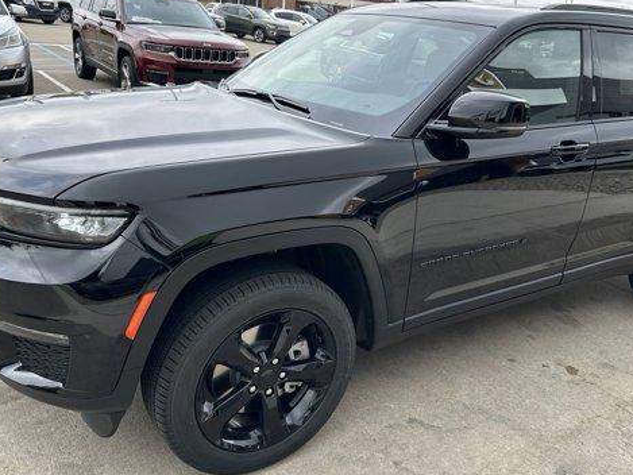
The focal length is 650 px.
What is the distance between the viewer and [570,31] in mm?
3061

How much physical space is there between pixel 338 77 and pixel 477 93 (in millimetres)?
815

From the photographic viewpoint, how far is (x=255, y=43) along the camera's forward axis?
2801cm

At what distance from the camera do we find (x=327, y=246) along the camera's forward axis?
2452 mm

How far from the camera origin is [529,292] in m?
3.19

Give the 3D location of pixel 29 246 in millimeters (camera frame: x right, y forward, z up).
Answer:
(-863, 2022, -25)

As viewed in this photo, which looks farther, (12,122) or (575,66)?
(575,66)

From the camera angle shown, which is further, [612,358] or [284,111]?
[612,358]

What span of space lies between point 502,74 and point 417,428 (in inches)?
62.8

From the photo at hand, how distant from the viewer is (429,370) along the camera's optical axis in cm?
328

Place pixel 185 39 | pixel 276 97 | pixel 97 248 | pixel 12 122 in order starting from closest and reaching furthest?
pixel 97 248 < pixel 12 122 < pixel 276 97 < pixel 185 39

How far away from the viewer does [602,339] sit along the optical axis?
3748 millimetres

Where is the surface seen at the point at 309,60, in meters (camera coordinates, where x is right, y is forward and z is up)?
(-0.03, 3.32, 0.91)

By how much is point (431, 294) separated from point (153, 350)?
1.17m

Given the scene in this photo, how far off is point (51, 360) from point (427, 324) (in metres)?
1.50

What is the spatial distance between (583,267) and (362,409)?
56.8 inches

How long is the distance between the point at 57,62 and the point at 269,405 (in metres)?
13.0

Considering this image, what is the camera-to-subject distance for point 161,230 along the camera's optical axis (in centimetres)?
200

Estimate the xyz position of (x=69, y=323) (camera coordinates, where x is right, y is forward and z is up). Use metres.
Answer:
(-0.73, 2.00, -0.25)

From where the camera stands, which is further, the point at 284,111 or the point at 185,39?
the point at 185,39

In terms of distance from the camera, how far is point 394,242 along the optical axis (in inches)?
98.6

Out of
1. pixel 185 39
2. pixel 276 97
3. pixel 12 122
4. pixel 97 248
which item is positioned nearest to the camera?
pixel 97 248

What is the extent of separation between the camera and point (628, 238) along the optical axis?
11.6 ft
